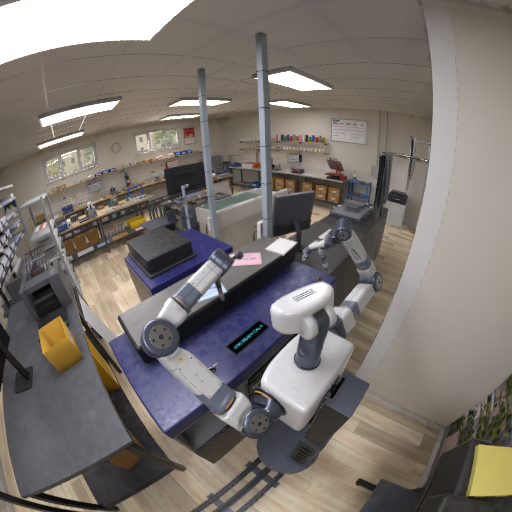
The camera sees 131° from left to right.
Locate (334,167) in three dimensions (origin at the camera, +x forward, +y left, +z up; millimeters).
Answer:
(5379, -2083, 2348)

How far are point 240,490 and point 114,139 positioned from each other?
7.92m

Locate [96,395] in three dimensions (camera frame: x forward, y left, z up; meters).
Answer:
(0.810, 0.845, -0.739)

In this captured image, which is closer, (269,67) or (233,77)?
(269,67)

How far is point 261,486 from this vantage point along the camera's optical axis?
1023mm

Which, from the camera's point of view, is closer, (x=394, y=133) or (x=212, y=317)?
(x=212, y=317)

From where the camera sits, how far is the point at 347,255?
2.00 metres

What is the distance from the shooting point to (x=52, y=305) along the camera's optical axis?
1.30 m

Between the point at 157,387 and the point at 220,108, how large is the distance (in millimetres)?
6380

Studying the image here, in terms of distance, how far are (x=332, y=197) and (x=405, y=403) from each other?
17.353 feet

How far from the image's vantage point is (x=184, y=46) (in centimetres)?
116.7

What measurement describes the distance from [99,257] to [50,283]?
3371 millimetres

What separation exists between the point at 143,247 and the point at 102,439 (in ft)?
5.05

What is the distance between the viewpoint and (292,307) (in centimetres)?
48.2

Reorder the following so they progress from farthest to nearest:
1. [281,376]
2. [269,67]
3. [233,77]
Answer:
[233,77] > [269,67] > [281,376]

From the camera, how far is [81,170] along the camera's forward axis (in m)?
4.76

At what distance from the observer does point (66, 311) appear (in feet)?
4.34

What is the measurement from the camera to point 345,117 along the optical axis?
4814mm

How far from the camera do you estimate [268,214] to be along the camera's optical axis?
5.972 ft

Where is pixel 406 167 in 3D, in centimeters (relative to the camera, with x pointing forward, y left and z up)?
(433.4, -369.3, 217.2)

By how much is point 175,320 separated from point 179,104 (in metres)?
4.46

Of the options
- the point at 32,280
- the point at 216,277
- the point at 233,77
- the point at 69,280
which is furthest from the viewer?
the point at 233,77
